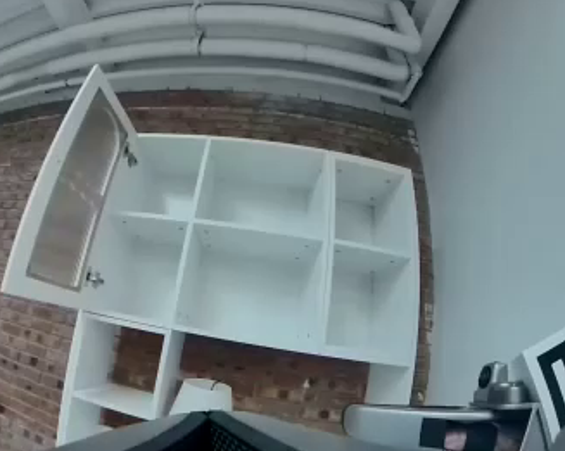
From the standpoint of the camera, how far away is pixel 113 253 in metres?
0.734

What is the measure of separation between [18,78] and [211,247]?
1.663m

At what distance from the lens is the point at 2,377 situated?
0.592 m

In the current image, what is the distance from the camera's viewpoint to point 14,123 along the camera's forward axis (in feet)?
3.916

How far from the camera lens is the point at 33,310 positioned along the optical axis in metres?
0.769

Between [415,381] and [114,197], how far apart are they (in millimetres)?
1339

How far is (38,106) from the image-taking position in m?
1.277

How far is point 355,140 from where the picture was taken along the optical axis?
55.38 inches

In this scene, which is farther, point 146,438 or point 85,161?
point 85,161

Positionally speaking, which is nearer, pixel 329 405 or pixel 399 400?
pixel 399 400

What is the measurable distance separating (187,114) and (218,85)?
11.07 inches

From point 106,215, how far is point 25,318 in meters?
0.743

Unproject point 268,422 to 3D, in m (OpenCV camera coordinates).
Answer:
(-0.001, 0.075, 0.084)

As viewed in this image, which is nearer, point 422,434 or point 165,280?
point 422,434

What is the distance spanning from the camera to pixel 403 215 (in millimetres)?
935

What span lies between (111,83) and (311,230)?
1508 millimetres

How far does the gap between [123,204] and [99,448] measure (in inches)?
35.35

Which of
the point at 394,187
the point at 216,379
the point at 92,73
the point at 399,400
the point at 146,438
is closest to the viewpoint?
the point at 146,438

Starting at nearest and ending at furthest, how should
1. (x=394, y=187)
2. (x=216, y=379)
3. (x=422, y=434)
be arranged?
(x=422, y=434) → (x=216, y=379) → (x=394, y=187)

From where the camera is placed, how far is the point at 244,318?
2.881 ft

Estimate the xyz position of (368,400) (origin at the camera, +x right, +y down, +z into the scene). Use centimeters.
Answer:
(34.8, 59.6, 82.6)

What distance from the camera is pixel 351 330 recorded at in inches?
36.68

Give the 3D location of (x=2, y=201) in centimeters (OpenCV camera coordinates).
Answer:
(-151.5, -24.8, 95.1)
